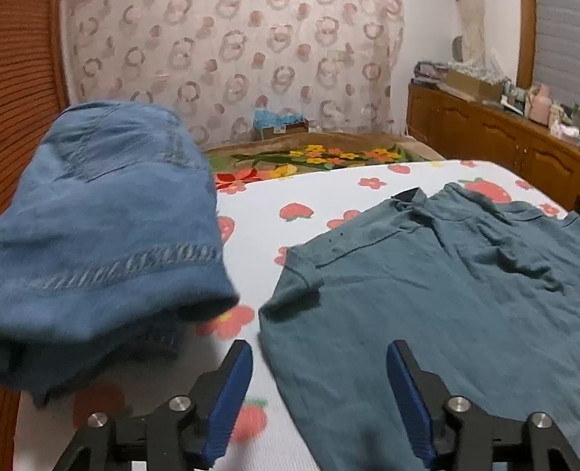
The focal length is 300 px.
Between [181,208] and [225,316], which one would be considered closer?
[181,208]

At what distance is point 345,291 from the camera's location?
204mm

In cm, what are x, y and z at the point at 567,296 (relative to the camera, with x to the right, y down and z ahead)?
(24.2, 4.4, 17.1)

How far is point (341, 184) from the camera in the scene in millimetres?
354

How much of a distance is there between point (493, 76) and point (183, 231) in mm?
2091

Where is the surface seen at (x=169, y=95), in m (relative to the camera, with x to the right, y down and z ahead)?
(-0.795, -0.933, 1.683)

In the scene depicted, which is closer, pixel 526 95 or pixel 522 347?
pixel 522 347

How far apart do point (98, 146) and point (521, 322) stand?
356mm

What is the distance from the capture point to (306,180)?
1.197 ft

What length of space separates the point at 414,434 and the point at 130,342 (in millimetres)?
147

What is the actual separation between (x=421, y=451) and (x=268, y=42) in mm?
2079

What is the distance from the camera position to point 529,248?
0.219 meters

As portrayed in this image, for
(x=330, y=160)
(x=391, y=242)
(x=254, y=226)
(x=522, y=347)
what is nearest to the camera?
(x=522, y=347)

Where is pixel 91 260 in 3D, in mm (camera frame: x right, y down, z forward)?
(-98, 8, 122)

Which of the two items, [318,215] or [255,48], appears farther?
[255,48]

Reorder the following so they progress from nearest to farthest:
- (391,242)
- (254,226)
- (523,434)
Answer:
(523,434), (391,242), (254,226)

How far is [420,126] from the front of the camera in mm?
1956

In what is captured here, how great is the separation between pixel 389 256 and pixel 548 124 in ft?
5.597

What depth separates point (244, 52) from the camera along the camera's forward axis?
1649mm

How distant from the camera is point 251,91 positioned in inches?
71.00

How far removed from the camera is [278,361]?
0.528 feet

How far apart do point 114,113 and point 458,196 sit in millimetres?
366

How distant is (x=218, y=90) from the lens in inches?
68.86
